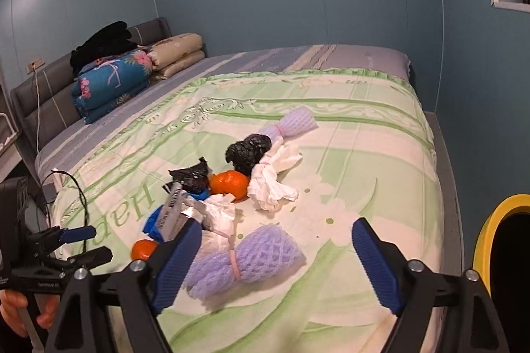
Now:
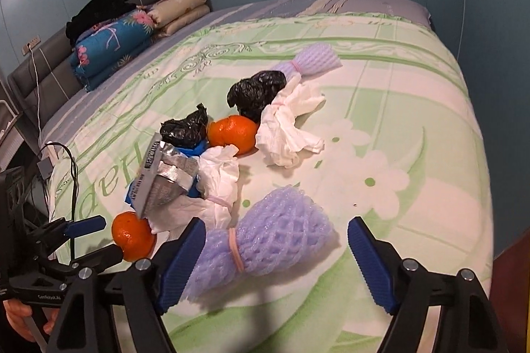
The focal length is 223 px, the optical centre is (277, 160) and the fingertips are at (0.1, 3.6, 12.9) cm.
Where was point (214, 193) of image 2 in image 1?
[217, 228]
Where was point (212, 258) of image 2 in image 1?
[218, 269]
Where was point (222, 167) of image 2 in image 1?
[222, 210]
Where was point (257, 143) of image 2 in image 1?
[249, 193]
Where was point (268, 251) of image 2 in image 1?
[256, 264]
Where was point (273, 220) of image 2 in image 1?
[259, 245]
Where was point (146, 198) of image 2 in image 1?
[172, 228]
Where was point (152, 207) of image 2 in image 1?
[175, 234]
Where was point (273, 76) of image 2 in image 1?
[261, 140]
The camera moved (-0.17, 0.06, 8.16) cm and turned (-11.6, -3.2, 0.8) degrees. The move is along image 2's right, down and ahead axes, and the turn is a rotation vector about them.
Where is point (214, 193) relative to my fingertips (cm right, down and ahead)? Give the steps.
Same point in image 1: (217, 228)
Lens distortion: too large to triangulate
Depth by eye ≈ 19.0 cm
Right of the camera ≈ -5.6 cm
Down from the camera ≈ 2.9 cm
Offset = (right, down, depth) − fingertips = (-5.6, 2.9, 19.0) − (0.1, 3.6, 12.9) = (-5.7, -0.7, 6.1) cm
If I closed now, would that point be between the fingertips? no
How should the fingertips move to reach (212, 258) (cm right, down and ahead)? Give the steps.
Same point in image 1: (218, 269)
Lens distortion: too large to triangulate
Depth by eye ≈ 13.1 cm
Right of the camera ≈ -4.2 cm
Down from the camera ≈ 6.4 cm
Offset = (right, down, depth) − fingertips = (-4.2, 6.4, 13.1) − (0.1, 3.6, 12.9) = (-4.3, 2.8, 0.2) cm
If I closed now, would that point be between the fingertips? no
